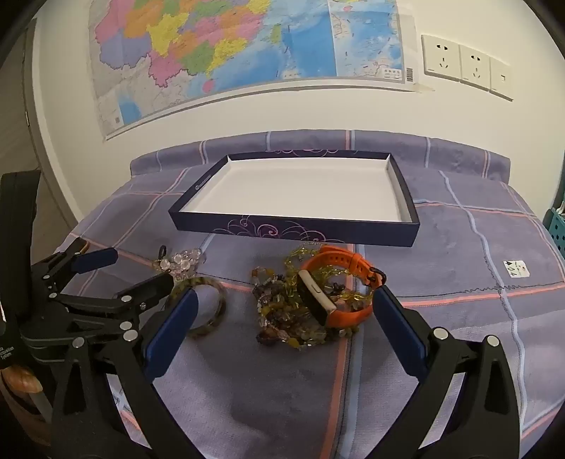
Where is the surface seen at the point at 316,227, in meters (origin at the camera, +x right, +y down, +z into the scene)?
(0.032, 0.000, 0.213)

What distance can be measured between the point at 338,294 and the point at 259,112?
40.5 cm

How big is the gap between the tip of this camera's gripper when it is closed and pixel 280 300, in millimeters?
34

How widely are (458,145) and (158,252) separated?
0.577 meters

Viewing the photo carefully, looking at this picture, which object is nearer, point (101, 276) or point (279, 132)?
point (101, 276)

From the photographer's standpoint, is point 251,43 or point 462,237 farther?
point 251,43

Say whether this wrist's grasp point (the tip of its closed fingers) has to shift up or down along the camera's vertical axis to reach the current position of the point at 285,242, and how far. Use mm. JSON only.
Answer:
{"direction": "up", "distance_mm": 21}

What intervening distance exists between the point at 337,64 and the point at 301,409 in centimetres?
48.5

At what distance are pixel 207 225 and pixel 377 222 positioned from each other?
19.1 cm

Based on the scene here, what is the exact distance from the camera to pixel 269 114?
41.7 cm

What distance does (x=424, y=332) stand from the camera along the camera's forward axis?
0.214ft

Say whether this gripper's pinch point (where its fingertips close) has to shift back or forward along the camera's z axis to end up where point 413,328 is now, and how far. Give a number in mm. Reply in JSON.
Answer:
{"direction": "back", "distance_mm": 60}

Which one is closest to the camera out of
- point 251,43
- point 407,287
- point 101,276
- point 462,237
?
point 407,287

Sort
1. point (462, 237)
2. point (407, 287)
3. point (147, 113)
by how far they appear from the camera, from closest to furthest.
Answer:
1. point (407, 287)
2. point (462, 237)
3. point (147, 113)

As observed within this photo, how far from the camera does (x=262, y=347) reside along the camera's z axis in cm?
14.6

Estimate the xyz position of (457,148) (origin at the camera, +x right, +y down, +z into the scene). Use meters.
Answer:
(0.365, -0.168, 0.326)

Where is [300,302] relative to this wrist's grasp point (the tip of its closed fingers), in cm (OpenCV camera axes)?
(1.2, 2.2, 3.4)

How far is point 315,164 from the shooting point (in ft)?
1.166

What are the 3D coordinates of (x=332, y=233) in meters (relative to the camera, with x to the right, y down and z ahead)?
(0.047, 0.006, 0.213)

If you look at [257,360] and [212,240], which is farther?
[212,240]

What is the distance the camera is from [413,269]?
0.177 metres

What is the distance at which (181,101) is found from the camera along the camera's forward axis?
0.429m

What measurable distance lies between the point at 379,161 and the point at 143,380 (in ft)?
1.249

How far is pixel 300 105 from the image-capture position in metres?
0.391

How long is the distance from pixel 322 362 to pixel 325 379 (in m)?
0.014

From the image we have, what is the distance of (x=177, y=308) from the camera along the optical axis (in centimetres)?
8.3

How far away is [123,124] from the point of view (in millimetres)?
500
